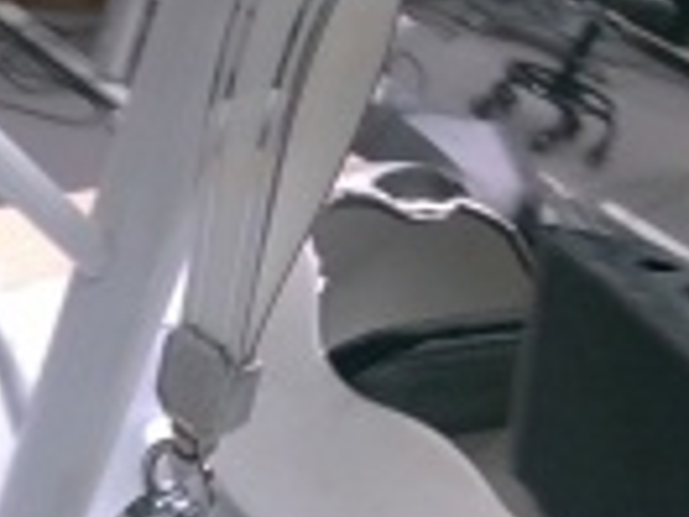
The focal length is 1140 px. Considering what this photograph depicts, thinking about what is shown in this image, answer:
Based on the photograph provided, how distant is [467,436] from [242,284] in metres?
0.121

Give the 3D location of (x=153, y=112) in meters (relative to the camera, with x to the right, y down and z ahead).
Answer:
(-0.033, -0.025, 0.193)

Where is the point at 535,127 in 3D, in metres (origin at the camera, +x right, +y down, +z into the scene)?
(0.494, -0.351, 3.257)

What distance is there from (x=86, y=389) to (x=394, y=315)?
10.7 cm

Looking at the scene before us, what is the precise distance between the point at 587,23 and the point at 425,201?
3.293 meters

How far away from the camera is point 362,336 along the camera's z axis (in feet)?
0.950

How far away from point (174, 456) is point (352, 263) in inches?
4.76

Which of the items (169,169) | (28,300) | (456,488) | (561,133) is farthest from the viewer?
(561,133)

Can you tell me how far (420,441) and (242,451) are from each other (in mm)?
52

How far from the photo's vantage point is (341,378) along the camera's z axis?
29.0 centimetres

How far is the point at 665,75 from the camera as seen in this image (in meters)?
4.345

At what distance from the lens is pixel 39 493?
22.6 centimetres

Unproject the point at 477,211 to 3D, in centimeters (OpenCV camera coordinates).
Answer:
(3.7, -1.4, 35.0)

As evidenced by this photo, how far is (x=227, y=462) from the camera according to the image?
317 mm

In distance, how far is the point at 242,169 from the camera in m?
0.183

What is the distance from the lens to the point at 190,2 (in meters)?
0.184

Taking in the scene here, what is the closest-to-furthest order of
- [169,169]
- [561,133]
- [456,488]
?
[169,169]
[456,488]
[561,133]

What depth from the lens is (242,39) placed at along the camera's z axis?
0.599 feet

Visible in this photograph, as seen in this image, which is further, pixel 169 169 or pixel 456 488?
pixel 456 488

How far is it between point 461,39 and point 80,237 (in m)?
3.552

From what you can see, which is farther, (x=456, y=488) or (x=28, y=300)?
(x=28, y=300)

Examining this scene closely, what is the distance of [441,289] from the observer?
315mm
